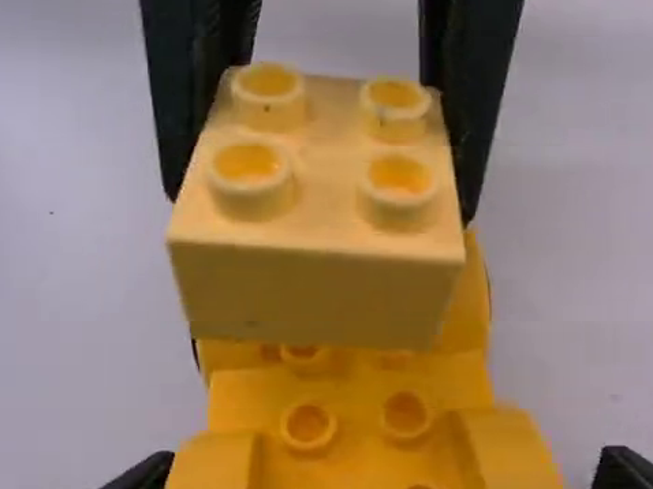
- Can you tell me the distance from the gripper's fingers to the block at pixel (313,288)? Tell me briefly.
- Around 0.048 meters, I'd say.
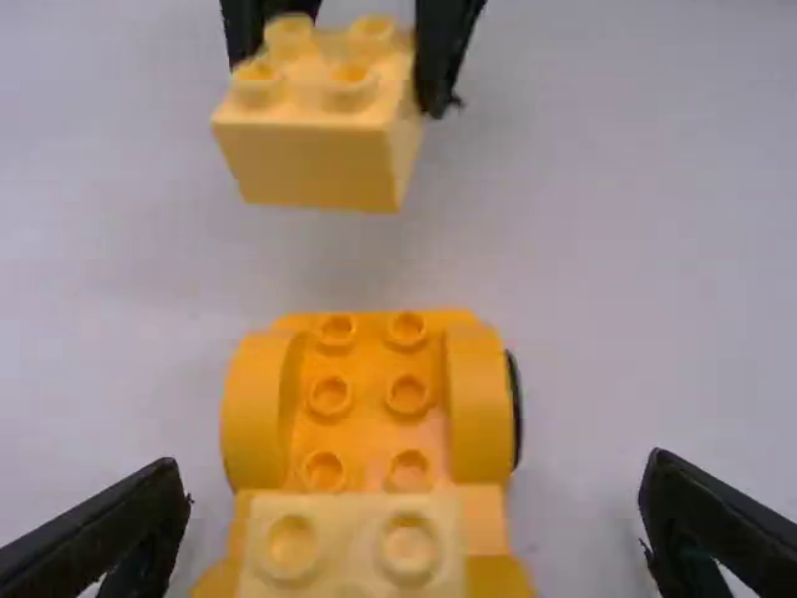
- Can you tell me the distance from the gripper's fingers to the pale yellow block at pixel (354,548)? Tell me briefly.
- Around 0.027 meters, I'd say.
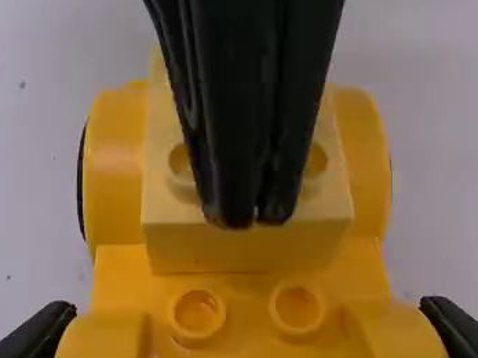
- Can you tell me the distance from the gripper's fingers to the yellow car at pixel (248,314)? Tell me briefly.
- Around 0.008 meters, I'd say.
